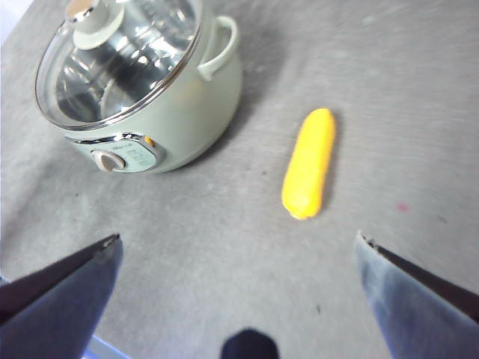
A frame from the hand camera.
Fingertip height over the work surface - 24.5cm
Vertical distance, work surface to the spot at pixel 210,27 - 11.8cm
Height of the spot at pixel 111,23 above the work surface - 16.2cm
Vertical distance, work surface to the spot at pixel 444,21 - 0.0cm
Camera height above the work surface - 36.2cm
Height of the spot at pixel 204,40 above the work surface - 12.1cm
